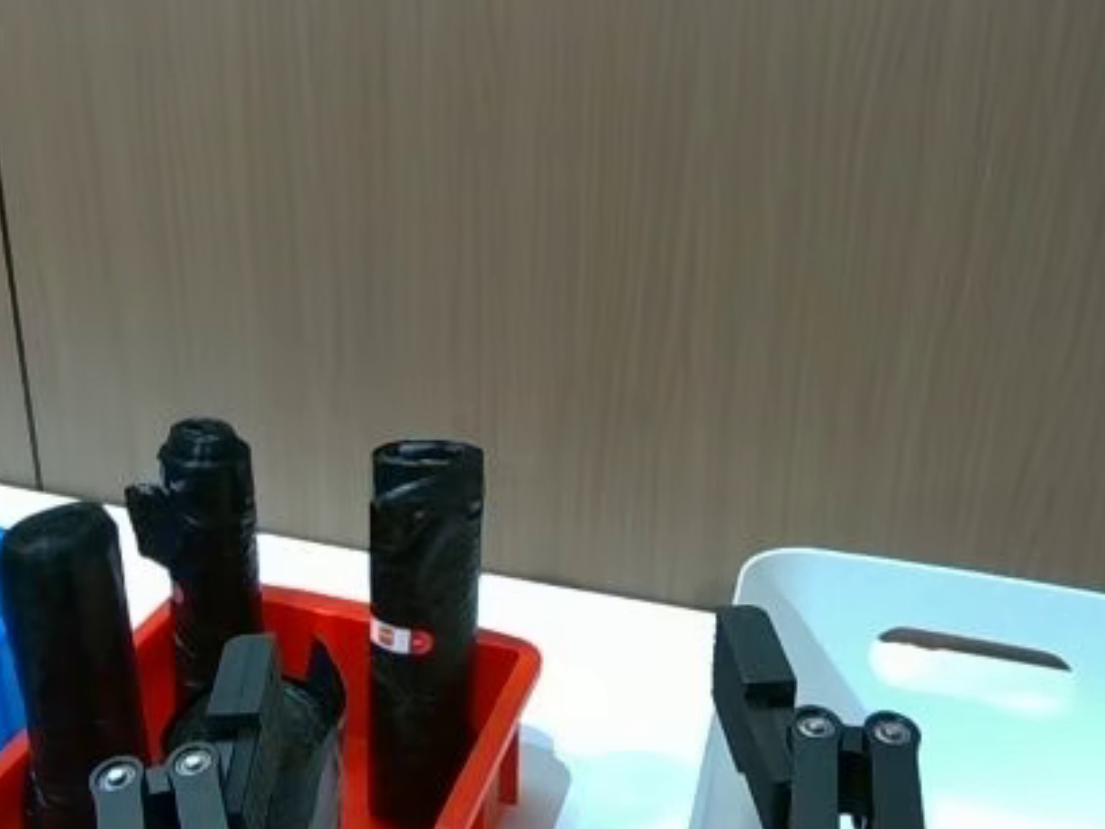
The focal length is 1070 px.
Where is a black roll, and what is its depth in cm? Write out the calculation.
Position in the image: (428, 500)
Edges: (371, 635), (474, 635)
Size in pixels = 474 − 371 = 103 px
Actual size ≈ 4.1 cm
Distance = focal length × actual size / size in pixels = 1070 × 4.1 / 103 = 42.6 cm
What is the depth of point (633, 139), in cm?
54.6
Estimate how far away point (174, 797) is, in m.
0.13
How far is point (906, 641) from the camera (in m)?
0.57
